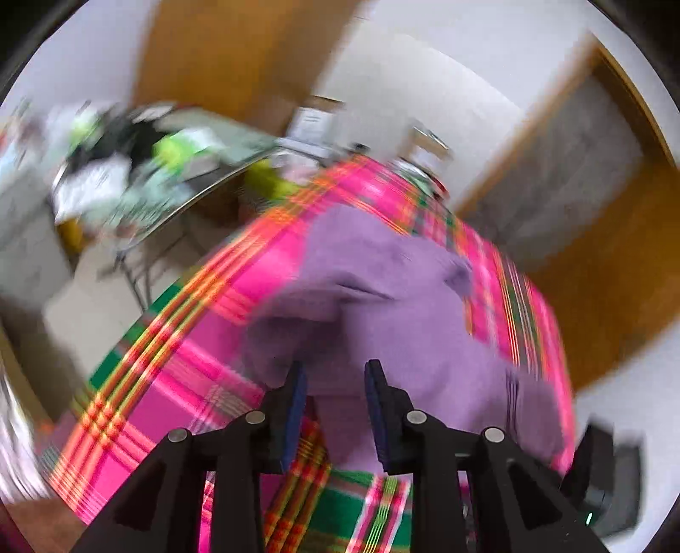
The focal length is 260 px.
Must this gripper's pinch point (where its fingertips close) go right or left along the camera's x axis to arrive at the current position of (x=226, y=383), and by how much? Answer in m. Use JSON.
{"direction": "left", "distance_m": 0.080}

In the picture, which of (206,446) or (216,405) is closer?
(206,446)

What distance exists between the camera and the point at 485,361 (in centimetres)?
29.0

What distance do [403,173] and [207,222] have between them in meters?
0.932

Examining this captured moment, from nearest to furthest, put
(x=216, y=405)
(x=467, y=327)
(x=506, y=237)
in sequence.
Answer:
(x=216, y=405)
(x=467, y=327)
(x=506, y=237)

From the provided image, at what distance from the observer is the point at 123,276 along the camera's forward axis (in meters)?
0.787

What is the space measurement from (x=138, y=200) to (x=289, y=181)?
0.763 meters

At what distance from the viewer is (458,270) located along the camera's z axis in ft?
0.880

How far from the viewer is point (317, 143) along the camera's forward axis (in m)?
1.107

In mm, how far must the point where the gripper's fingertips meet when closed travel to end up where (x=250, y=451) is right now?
73

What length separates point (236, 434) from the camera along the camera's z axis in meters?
0.069

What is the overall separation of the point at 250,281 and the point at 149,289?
874 mm

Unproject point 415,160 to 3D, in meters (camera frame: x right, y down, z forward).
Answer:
(0.353, -0.625, 1.025)

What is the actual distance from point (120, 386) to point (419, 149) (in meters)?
1.247

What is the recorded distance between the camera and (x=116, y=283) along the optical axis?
0.759m

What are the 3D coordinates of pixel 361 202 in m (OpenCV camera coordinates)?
(0.038, -0.156, 0.403)

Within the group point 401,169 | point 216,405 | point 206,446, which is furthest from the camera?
point 401,169

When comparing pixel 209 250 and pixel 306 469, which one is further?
pixel 209 250

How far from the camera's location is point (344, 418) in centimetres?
16.7

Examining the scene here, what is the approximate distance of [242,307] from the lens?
0.210 m

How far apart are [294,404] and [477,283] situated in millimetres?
437

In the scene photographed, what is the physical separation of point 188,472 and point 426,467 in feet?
0.218

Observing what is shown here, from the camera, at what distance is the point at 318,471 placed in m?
0.160

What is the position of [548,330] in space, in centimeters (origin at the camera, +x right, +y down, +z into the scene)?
(54.7, 8.2, 50.8)

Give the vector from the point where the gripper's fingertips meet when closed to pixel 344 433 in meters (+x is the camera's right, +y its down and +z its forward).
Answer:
(0.005, 0.059, 0.035)

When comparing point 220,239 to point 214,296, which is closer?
point 214,296

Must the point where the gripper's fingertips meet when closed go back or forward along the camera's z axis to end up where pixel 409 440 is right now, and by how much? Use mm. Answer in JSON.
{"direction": "back", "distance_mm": 60}
